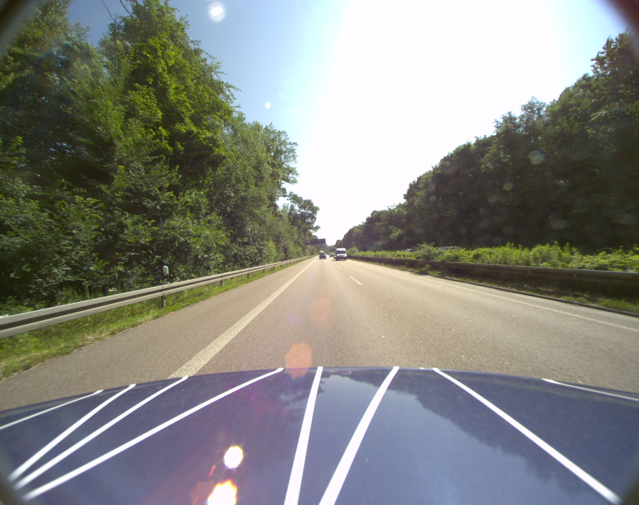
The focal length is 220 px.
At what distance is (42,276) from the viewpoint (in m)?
4.96

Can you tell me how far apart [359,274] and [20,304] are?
1493 cm

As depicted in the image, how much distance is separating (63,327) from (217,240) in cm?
622

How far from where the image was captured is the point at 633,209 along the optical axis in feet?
57.3

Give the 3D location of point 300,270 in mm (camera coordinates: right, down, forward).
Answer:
(-1997, 1549, 22167)

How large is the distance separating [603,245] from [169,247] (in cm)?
3118

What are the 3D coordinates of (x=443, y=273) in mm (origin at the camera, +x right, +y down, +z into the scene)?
(7288, 1100, 13319)

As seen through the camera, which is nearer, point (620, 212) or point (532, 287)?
point (532, 287)

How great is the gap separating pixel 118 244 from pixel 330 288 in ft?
25.6

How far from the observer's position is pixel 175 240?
881 cm

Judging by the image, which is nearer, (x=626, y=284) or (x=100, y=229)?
(x=626, y=284)

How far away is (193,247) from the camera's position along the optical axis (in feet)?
30.6

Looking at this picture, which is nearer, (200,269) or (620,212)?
(200,269)

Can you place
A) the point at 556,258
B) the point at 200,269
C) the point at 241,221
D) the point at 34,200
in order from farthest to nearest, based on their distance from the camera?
1. the point at 241,221
2. the point at 200,269
3. the point at 556,258
4. the point at 34,200

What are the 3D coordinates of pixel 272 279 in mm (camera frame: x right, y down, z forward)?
(-3372, 1661, 15629)

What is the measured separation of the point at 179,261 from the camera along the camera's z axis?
968cm

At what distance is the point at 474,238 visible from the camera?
36036 mm

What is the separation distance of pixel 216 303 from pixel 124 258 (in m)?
3.15

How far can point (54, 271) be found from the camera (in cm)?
539

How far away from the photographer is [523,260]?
8511mm

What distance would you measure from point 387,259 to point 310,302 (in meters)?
18.4

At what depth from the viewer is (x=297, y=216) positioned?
250 feet

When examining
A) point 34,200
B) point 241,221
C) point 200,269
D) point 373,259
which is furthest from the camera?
point 373,259
